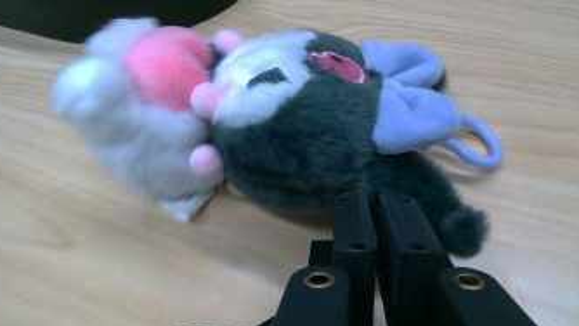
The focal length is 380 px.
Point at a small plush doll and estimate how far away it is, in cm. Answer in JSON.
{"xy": [120, 94], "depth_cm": 10.2}
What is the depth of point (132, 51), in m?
0.11
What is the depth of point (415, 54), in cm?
16.1
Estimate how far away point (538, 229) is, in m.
0.14
